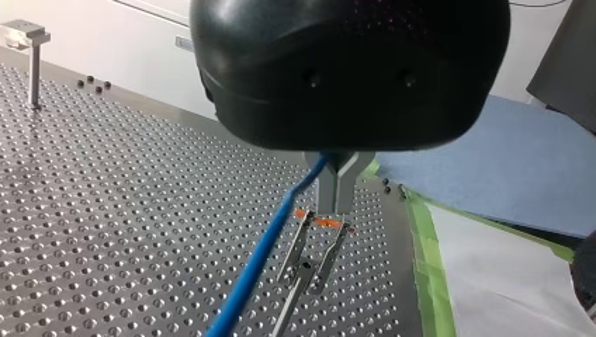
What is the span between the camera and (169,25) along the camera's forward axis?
1.122 m

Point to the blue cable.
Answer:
[260, 259]

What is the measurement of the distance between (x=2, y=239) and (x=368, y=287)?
1.200 ft

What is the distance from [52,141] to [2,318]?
10.91 inches

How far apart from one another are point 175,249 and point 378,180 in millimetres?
416

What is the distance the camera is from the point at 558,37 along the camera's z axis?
47.44 inches

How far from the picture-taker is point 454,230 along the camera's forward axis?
0.687 m

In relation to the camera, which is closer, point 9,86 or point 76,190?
point 76,190

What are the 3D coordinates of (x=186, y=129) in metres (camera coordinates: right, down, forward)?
(-0.184, -0.082, 0.675)

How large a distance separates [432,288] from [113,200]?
389 mm

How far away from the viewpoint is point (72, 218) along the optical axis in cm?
42.9

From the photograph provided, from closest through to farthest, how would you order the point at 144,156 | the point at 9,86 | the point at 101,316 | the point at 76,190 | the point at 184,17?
the point at 101,316 < the point at 76,190 < the point at 144,156 < the point at 9,86 < the point at 184,17

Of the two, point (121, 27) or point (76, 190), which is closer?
point (76, 190)

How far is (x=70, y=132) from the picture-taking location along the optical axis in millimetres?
560

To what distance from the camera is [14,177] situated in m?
0.454

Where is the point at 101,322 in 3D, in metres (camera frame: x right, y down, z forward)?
(-0.160, 0.112, 0.342)

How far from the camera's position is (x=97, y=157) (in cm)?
53.3

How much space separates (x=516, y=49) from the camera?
1.258 m
